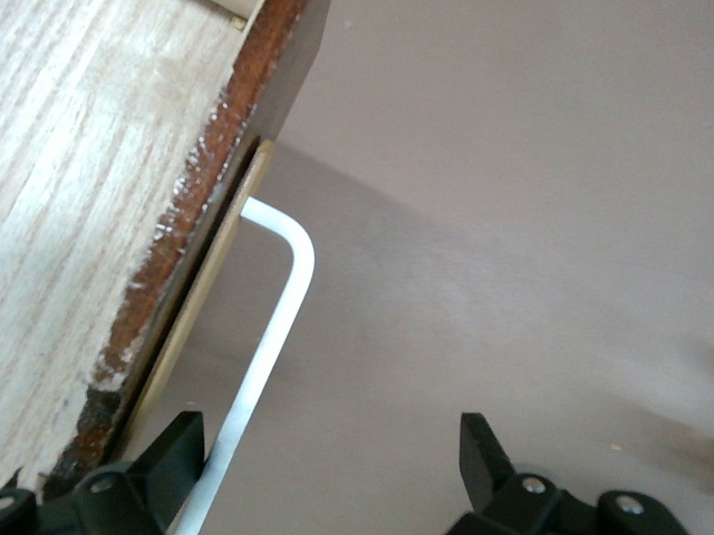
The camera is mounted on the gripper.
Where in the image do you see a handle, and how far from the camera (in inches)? (268, 346), 5.4 in
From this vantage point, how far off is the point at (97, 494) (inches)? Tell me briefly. Approximately 3.9 in.
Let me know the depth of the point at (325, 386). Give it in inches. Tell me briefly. Approximately 12.1 in.
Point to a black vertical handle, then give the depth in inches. I can't find the black vertical handle in this picture.
